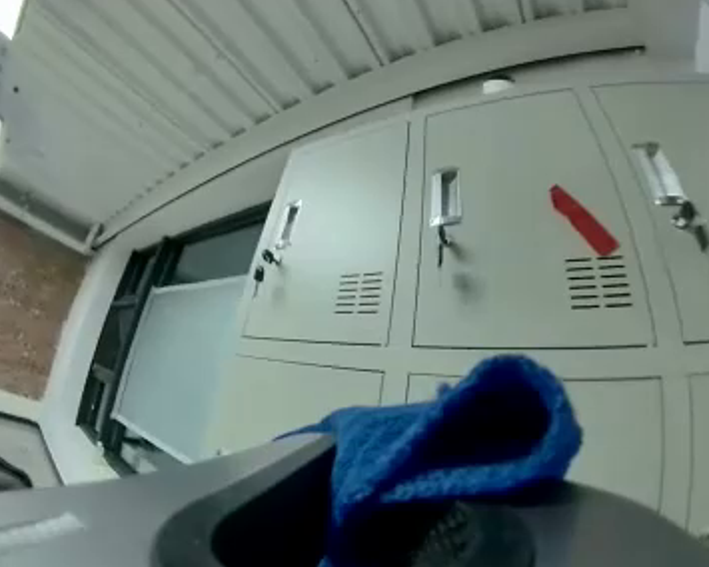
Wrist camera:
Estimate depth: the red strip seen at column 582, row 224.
Approx. 30.3 cm
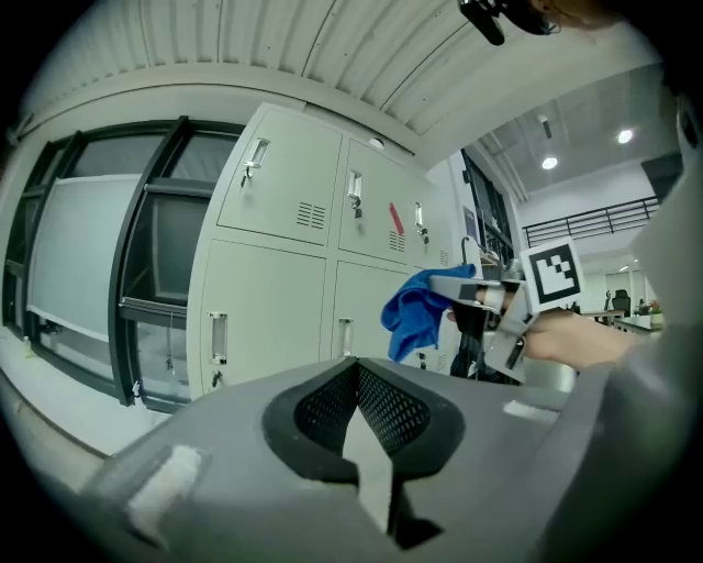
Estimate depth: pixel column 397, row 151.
Approx. 126.0 cm
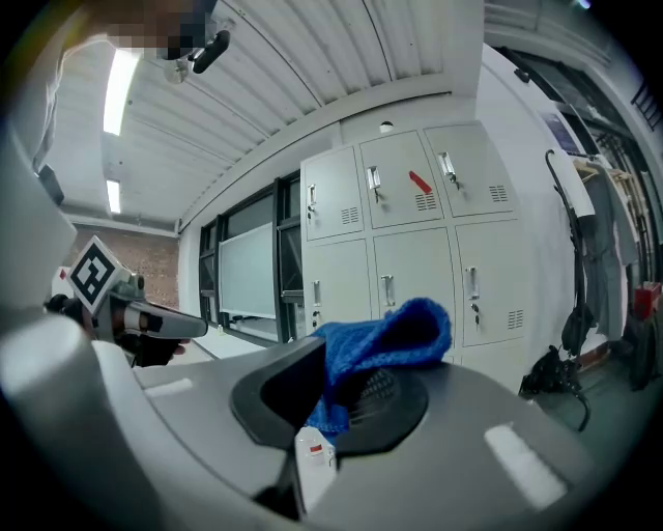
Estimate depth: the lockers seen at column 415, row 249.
Approx. 49.3 cm
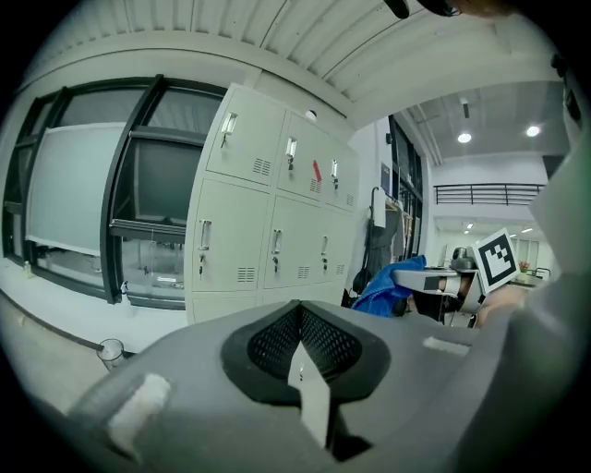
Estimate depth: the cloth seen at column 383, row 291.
Approx. 18.8 cm
